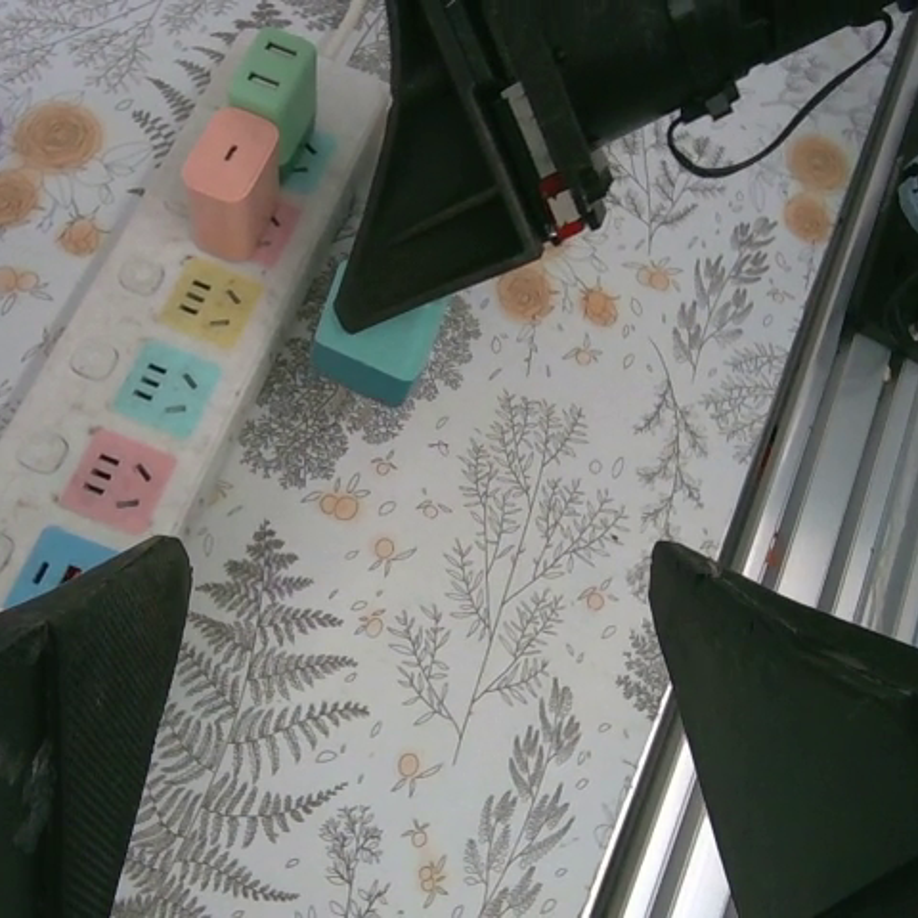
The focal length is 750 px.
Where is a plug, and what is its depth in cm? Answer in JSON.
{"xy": [232, 176], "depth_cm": 28.5}
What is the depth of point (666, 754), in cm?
32.0
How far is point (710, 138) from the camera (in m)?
0.42
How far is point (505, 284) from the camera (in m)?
0.37
